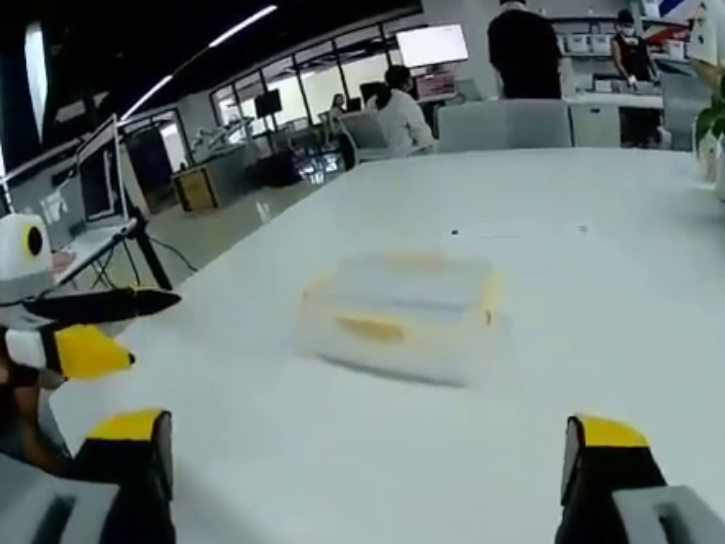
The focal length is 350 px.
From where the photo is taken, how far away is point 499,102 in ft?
3.122

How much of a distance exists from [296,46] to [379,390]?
238.61 inches

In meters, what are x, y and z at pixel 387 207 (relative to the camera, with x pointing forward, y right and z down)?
(0.745, 0.056, -0.141)

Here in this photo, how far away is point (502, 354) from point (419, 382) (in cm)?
8.4

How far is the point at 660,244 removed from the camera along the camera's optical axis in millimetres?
358

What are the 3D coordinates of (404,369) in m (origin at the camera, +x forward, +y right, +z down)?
(0.312, 0.039, 0.091)

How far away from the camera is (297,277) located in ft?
1.792

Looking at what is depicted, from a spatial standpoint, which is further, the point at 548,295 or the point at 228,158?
the point at 228,158

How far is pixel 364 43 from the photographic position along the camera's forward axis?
185.10 inches

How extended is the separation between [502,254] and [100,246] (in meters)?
0.752

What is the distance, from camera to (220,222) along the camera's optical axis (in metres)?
3.991

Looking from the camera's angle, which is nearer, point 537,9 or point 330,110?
point 537,9

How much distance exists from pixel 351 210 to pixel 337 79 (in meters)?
5.173

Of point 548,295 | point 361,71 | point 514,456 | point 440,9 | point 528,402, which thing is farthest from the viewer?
point 361,71

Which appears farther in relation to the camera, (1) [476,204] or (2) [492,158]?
(2) [492,158]

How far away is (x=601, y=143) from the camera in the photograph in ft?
6.925

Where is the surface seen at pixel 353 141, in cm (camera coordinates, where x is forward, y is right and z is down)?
(238.1, -6.7, -94.4)

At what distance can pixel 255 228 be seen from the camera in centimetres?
342.3

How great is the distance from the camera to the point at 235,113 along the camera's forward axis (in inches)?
206.12

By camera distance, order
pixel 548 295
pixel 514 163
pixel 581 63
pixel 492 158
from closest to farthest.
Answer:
pixel 548 295 → pixel 514 163 → pixel 492 158 → pixel 581 63

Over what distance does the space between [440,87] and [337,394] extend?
121.89 inches

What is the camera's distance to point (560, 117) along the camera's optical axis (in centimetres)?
86.5

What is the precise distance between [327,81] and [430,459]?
5.847 m
